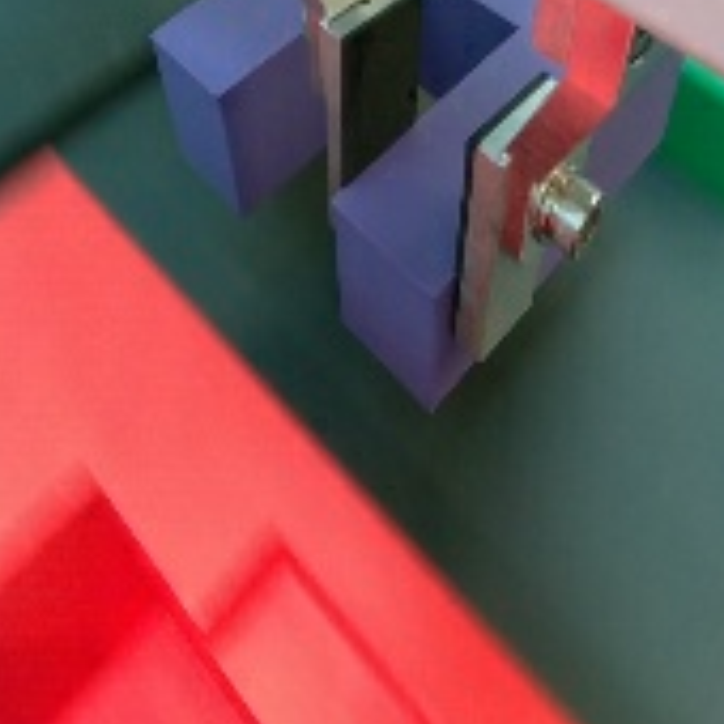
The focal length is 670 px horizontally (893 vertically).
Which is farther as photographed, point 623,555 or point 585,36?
point 623,555

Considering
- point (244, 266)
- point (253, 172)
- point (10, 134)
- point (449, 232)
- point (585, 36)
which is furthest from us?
point (10, 134)

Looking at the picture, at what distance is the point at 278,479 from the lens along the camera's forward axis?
0.381 ft

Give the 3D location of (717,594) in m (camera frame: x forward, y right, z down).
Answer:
(0.156, 0.086, 0.042)

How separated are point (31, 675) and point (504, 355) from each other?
0.438 feet

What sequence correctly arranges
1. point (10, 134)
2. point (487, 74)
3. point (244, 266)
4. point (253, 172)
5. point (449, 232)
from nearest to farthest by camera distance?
point (449, 232), point (487, 74), point (253, 172), point (244, 266), point (10, 134)

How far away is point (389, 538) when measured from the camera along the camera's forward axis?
10.9cm

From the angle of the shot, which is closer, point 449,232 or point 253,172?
point 449,232

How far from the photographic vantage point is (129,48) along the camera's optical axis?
264 mm

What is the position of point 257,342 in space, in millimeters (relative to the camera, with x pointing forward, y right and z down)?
(203, -31, -4)

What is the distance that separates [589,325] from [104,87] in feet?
0.648

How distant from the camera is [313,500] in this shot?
0.114 m

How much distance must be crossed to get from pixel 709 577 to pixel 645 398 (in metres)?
0.042

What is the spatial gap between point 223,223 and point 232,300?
0.091 ft

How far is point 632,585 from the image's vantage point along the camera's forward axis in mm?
159

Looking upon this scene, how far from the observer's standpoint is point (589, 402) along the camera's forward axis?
7.29 inches

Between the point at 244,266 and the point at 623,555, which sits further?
the point at 244,266

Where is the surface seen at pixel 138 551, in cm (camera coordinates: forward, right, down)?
(12.5, -4.2, 2.7)

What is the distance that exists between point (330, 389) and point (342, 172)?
0.054 metres

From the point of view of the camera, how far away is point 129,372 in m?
0.129

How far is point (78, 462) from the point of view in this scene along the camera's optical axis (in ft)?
0.396

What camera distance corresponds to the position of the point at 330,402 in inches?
7.51
